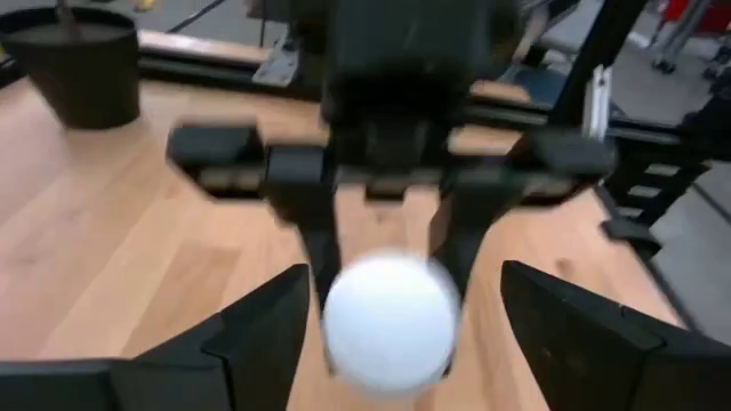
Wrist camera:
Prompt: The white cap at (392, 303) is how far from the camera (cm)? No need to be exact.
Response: 10 cm

